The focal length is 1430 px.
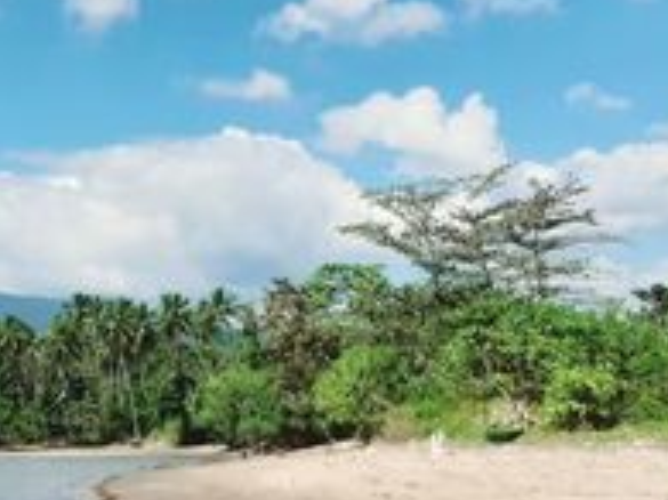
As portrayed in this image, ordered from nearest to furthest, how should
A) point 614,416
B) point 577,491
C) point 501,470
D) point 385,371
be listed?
point 577,491
point 501,470
point 614,416
point 385,371

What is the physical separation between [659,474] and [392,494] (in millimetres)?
6773

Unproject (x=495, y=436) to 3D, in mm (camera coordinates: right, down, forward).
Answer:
(5686, 6766, 53715)

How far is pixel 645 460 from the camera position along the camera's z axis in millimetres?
30522

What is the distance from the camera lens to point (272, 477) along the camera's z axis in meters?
45.6

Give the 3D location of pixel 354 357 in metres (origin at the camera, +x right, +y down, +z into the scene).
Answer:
(0.91, 5.35, 72.16)

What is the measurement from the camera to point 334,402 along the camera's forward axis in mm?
71185

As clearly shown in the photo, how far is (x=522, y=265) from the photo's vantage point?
82002mm

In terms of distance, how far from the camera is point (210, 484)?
46.6 metres

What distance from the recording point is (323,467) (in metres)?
46.3

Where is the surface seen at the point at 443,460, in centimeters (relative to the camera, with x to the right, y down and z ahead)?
(298, 592, 4138)

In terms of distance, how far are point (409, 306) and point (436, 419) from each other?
19.7 metres

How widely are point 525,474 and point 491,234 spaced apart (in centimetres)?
5107

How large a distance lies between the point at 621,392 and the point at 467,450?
19.6 ft

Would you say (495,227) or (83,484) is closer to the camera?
(83,484)

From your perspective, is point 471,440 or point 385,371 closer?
point 471,440

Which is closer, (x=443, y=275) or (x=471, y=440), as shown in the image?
(x=471, y=440)

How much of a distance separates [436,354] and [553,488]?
45282mm

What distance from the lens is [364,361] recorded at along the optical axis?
71.2m

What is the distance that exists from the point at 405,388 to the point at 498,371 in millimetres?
15457

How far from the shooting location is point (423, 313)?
79051 mm

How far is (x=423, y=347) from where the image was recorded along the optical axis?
76.3 meters

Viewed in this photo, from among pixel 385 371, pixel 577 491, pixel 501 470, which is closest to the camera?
pixel 577 491
